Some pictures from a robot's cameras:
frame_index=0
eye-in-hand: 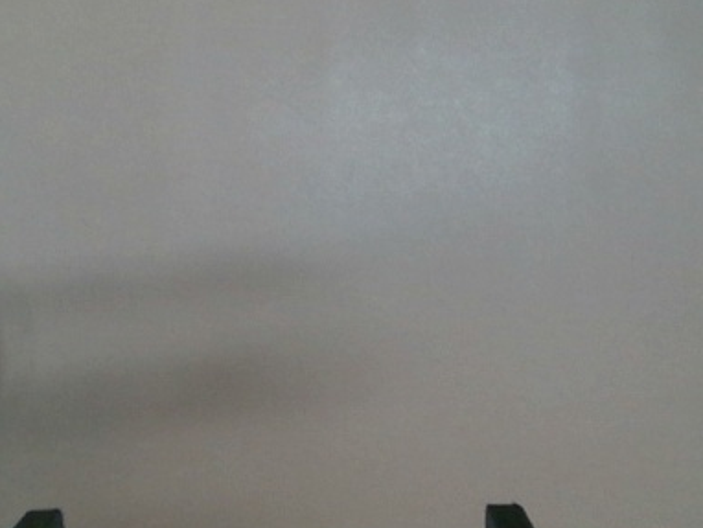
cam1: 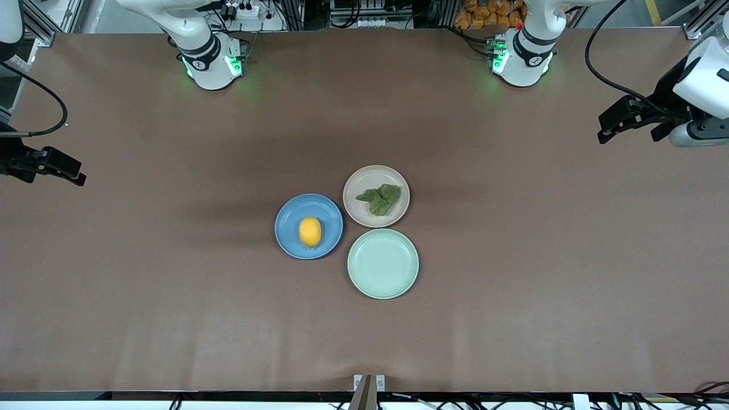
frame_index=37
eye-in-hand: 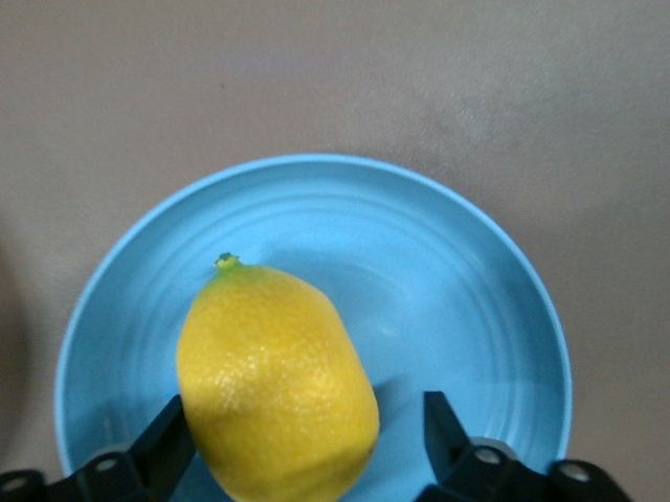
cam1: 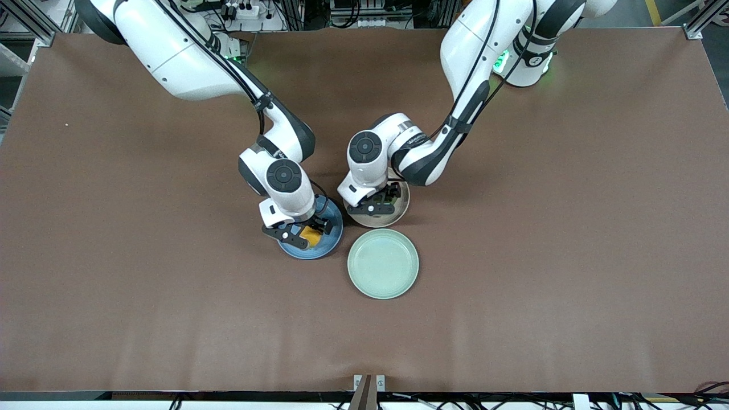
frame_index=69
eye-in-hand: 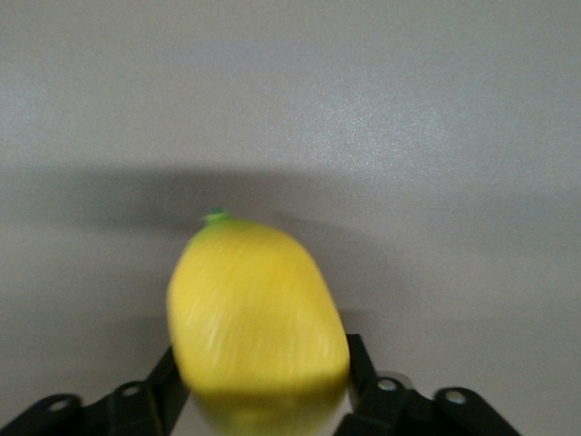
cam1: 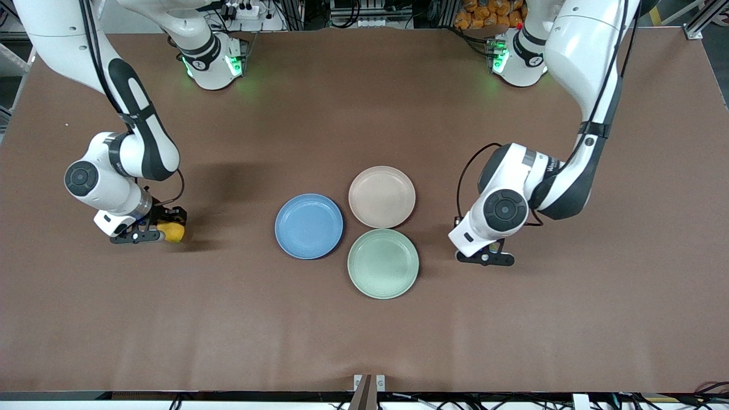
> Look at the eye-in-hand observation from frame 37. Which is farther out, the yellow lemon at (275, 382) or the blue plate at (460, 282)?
The blue plate is the more distant one.
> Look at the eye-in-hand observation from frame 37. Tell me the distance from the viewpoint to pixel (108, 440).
Its depth is about 146 mm.
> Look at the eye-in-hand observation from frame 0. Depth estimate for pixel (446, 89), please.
I'd estimate 562 mm.
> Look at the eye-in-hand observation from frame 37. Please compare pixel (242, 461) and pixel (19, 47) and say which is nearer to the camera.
Closer: pixel (242, 461)
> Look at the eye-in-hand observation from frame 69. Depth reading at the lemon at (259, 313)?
Approximately 111 mm.
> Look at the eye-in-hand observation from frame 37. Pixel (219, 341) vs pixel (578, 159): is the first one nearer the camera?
Yes.
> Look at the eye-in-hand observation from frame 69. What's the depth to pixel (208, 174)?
Maybe 159 mm.
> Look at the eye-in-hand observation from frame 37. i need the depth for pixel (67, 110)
About 155 mm from the camera.
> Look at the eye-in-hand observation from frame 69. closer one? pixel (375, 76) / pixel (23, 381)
That's pixel (375, 76).
